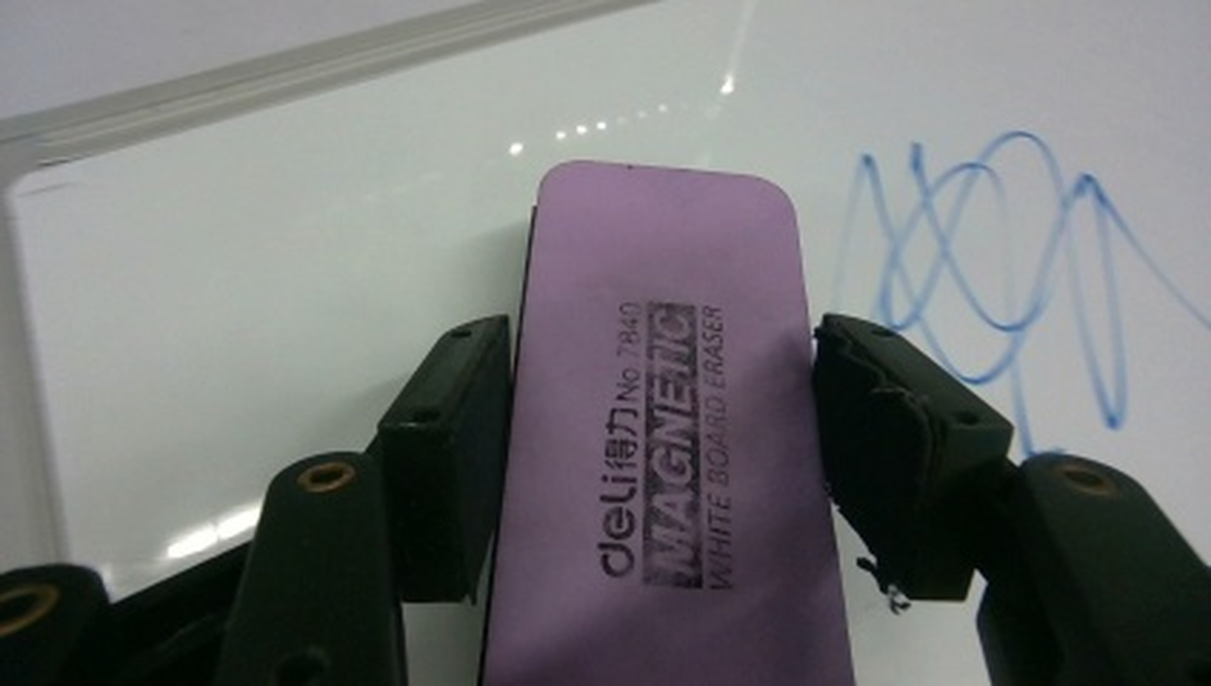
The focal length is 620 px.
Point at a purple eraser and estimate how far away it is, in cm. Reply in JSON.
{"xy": [666, 578], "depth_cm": 7.7}
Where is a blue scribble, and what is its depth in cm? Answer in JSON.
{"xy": [909, 278], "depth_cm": 15.2}
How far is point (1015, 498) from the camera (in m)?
0.064
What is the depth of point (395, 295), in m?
0.137
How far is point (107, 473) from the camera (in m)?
0.115
